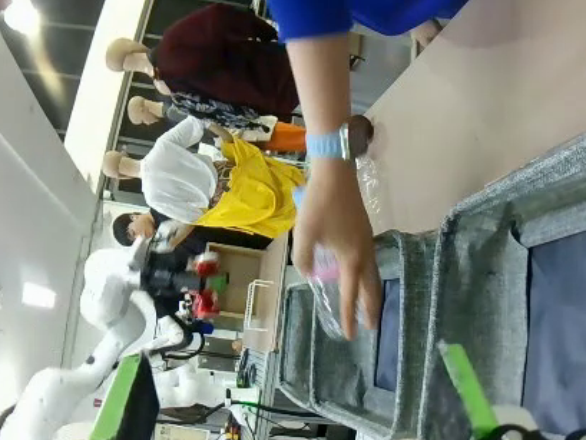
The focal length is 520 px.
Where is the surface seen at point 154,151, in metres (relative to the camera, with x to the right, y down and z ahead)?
(-0.727, -0.362, 2.645)

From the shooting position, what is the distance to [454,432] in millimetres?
120

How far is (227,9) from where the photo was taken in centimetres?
210.0

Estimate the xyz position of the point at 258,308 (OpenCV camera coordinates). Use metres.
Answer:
(-0.168, 0.437, 2.530)

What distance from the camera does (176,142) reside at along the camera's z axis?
264.3 centimetres

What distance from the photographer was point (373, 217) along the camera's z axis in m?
0.893

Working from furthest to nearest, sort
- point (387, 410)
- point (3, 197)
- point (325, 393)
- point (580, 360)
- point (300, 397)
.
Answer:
point (3, 197) → point (300, 397) → point (325, 393) → point (387, 410) → point (580, 360)

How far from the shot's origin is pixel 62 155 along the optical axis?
15.011 ft

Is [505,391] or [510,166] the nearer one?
[505,391]

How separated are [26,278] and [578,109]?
4.283 meters

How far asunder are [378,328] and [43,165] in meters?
4.080

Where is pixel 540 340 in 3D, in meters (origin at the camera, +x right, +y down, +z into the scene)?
(0.212, 0.102, 0.402)

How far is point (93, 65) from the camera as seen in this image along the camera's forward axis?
5568mm

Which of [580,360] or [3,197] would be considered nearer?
[580,360]

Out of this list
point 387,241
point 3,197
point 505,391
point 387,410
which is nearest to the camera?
point 505,391

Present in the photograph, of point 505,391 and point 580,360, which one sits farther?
point 505,391

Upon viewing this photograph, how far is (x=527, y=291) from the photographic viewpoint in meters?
0.429

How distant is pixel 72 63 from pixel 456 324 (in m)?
5.986

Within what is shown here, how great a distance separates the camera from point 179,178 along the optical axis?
8.677ft

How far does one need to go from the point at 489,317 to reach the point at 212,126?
235.8cm

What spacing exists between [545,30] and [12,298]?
13.177 ft

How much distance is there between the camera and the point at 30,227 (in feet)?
12.838

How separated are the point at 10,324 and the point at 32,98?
69.41 inches
